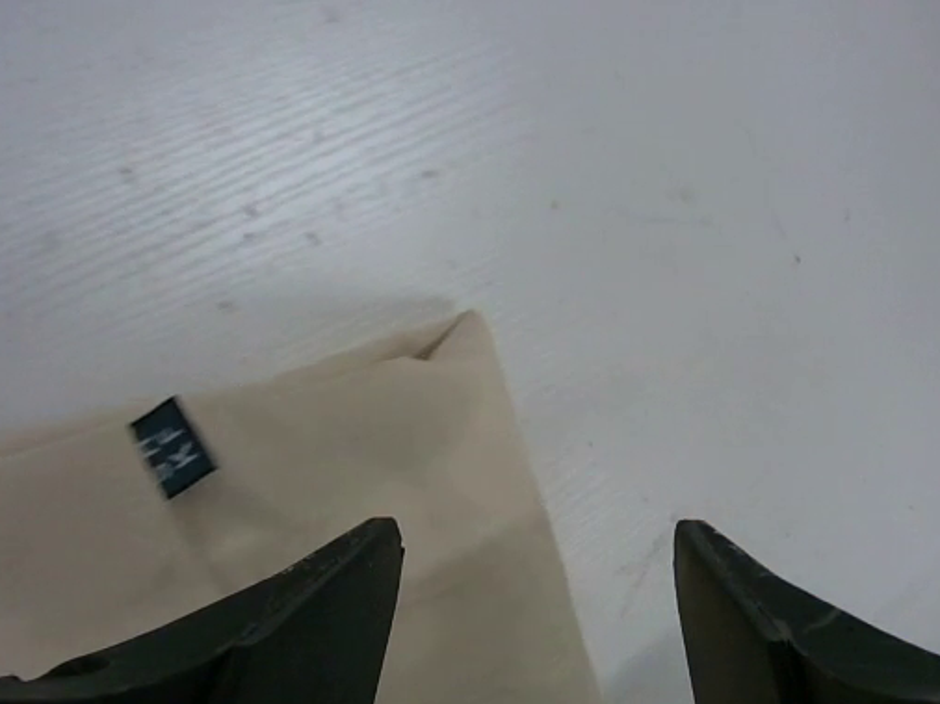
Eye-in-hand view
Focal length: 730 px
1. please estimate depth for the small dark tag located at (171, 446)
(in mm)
183
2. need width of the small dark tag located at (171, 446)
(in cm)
1.4
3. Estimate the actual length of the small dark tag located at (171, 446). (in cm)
2.1
